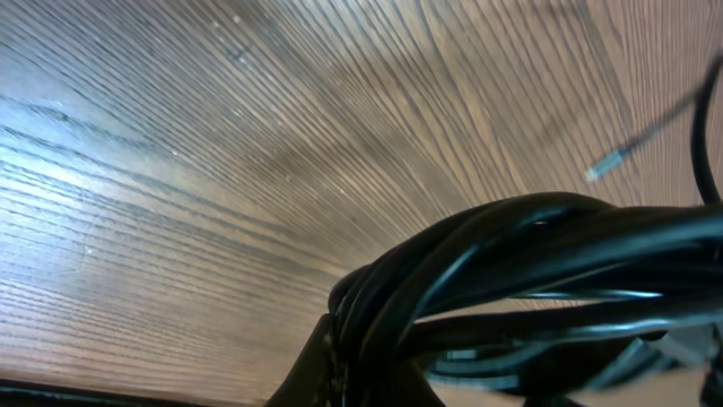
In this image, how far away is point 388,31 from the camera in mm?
210

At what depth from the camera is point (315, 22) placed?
0.633ft

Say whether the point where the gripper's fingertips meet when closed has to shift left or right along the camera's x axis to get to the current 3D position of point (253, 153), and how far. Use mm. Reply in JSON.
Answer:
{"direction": "left", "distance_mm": 66}

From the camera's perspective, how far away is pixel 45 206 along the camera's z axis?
0.196 meters

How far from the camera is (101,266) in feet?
0.750

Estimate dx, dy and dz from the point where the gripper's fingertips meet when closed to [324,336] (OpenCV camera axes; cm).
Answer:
(-0.7, -0.5, -1.7)

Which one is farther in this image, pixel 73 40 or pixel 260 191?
pixel 260 191

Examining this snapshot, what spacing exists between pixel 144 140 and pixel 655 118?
0.444 metres

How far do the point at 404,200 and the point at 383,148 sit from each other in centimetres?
5.6

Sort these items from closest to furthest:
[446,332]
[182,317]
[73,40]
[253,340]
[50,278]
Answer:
[446,332], [73,40], [50,278], [182,317], [253,340]

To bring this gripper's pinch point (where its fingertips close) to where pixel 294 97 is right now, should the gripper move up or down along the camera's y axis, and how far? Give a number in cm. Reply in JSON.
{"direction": "up", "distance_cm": 9.5}

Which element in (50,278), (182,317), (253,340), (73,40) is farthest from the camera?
(253,340)

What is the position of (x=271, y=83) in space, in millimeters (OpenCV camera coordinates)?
(-51, -67, 203)

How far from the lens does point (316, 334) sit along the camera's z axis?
7.9 cm

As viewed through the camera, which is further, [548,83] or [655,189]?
[655,189]

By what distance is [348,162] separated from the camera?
253 mm

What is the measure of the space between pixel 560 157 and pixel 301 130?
9.85 inches

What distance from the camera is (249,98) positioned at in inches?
8.00

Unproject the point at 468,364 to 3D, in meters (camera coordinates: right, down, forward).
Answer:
(0.029, 0.044, 0.100)

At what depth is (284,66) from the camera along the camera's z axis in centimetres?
20.0

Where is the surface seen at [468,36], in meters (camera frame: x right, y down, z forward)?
(0.067, -0.106, 0.231)

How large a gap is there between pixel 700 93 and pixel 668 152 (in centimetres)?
6.8

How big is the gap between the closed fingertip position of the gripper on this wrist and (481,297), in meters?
0.032

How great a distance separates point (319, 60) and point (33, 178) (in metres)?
0.160

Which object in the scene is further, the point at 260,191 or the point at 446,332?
the point at 260,191

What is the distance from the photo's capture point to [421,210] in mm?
311

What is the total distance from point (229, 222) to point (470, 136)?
0.187m
